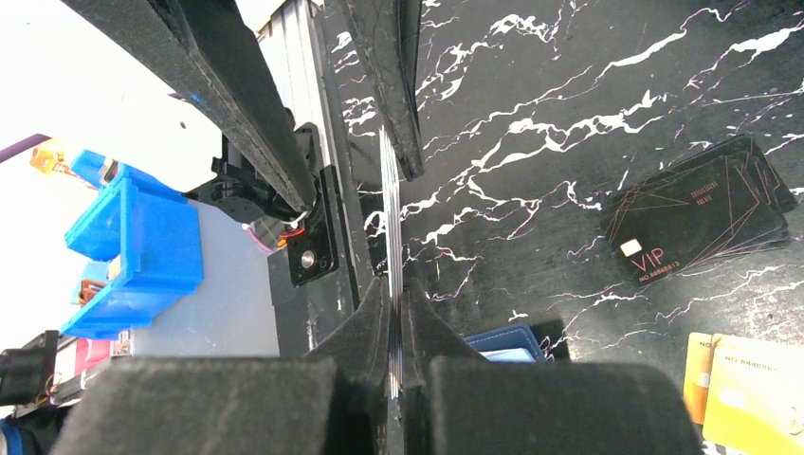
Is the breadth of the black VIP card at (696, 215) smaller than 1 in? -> Nope
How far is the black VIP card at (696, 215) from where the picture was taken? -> 26 cm
